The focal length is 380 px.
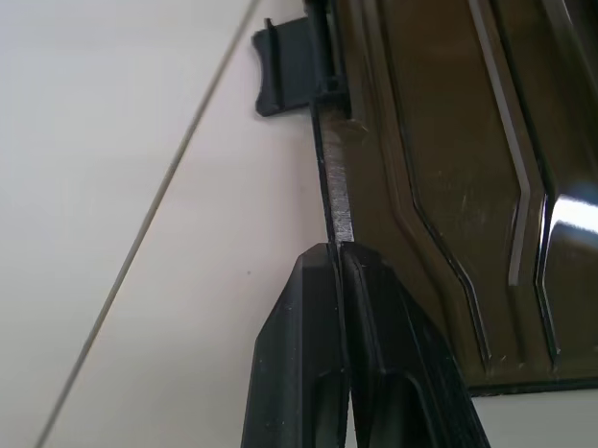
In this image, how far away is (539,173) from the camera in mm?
103

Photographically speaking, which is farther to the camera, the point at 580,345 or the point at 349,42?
the point at 349,42

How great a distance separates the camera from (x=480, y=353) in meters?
0.089

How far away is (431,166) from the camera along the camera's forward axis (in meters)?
0.107

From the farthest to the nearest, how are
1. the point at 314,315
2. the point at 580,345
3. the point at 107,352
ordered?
1. the point at 107,352
2. the point at 580,345
3. the point at 314,315

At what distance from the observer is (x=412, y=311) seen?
2.68 inches

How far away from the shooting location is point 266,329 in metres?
0.068

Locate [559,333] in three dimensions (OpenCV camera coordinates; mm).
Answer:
(62, 26, 89)

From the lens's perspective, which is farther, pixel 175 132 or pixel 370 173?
pixel 175 132

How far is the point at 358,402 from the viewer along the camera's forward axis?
6.6 centimetres

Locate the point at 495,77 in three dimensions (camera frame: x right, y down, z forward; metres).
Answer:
(0.060, -0.045, 0.114)

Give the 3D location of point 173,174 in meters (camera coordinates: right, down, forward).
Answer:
(-0.045, -0.018, 0.136)

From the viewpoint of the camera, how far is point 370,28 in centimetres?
12.0

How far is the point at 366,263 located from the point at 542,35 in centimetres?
9.8

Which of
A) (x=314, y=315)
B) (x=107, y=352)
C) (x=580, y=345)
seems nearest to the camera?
(x=314, y=315)

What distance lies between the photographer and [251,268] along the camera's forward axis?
0.384 ft

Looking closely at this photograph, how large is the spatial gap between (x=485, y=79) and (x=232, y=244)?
0.093 m

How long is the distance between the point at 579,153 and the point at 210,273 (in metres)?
0.112

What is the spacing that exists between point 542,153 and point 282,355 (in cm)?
9.3

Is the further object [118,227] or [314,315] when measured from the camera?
[118,227]

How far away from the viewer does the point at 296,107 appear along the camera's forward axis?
0.132m

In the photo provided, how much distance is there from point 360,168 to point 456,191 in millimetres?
27
